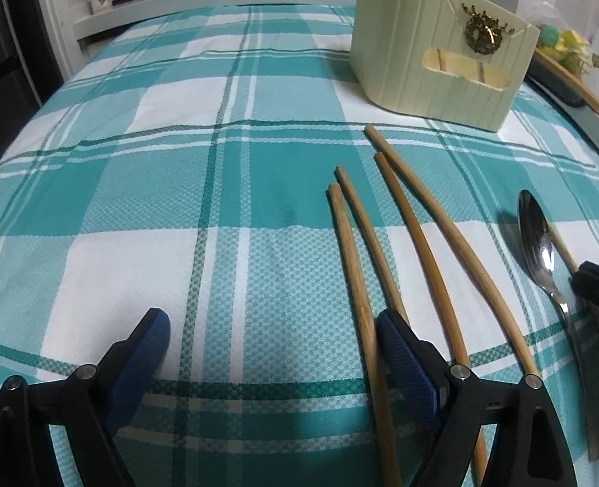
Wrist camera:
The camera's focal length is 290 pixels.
- I need to know which of the surface at (x=467, y=23) and the surface at (x=322, y=419) is farther from the camera.
- the surface at (x=467, y=23)
- Which one is closer up, the surface at (x=147, y=285) or the surface at (x=51, y=150)?
- the surface at (x=147, y=285)
- Tell me how much more distant the surface at (x=203, y=14) is than the surface at (x=474, y=269).
- 283 mm
- Tell me if the surface at (x=119, y=47) is nearer to the camera than 200 mm. (Y/N)
- N
- Find the distance between the surface at (x=203, y=14) and the surface at (x=119, y=47).
- 190 mm
- For the log: distance between the surface at (x=51, y=150) and the surface at (x=147, y=285)?
- 183 mm
